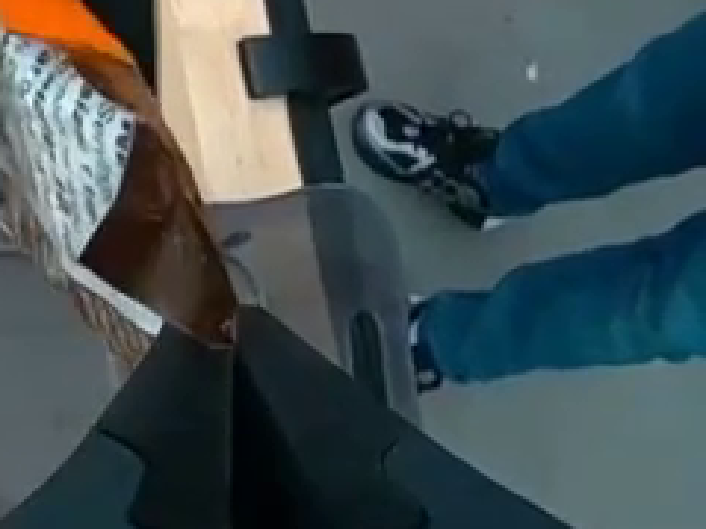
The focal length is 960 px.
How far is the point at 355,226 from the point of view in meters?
0.418

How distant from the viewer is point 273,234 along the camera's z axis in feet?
1.294

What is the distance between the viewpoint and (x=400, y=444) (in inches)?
2.98

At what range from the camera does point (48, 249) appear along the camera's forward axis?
11.2cm

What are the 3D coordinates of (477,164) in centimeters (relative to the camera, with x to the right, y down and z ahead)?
(15.9, -13.8, 136.5)

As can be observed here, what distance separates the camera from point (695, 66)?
3.290 ft

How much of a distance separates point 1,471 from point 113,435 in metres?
0.272

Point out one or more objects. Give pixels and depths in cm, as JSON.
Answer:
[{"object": "brown-orange pointed sachet", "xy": [42, 140], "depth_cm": 10.6}]

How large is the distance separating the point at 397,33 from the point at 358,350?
1.106 m

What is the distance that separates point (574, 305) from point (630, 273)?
0.258 feet

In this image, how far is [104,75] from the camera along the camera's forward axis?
105 mm

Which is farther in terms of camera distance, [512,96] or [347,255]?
[512,96]

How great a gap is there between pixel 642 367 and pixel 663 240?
644 mm

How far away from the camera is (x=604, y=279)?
44.21 inches

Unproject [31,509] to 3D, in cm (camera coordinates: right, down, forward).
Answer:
(-2.1, 1.7, 6.2)

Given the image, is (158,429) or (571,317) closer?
(158,429)

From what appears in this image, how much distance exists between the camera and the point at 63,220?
0.348ft

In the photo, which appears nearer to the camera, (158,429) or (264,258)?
(158,429)
